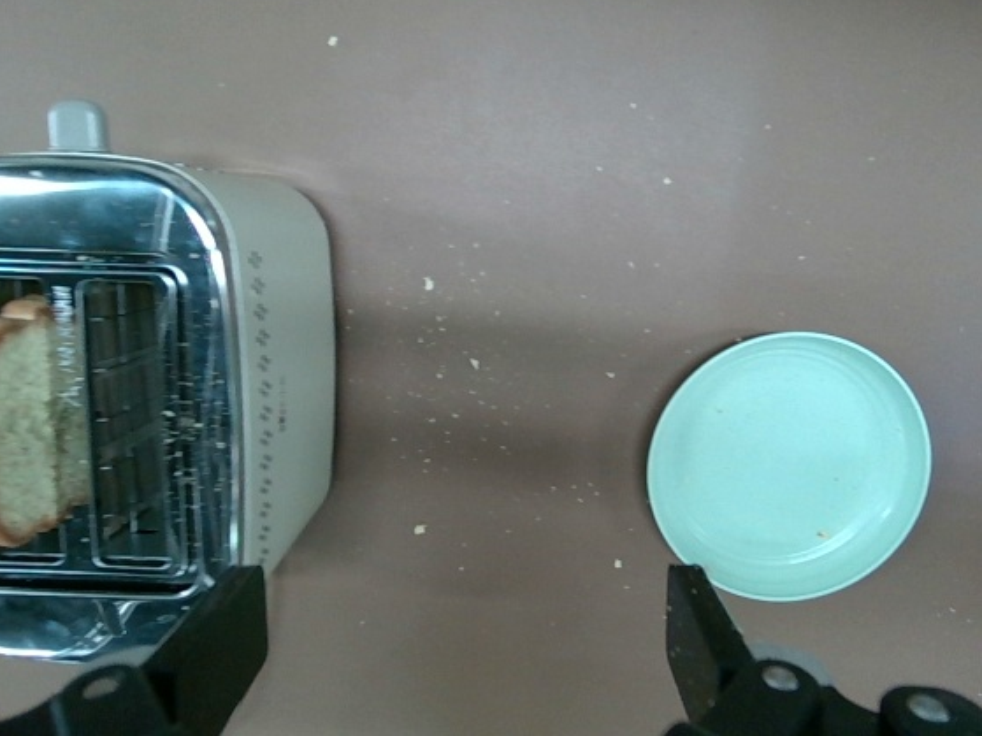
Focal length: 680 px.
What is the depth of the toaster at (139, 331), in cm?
32.5
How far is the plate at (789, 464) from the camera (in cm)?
48.2
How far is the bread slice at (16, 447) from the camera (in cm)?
29.8
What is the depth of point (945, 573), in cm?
51.1
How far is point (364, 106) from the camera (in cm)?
46.6
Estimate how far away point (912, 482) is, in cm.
48.4
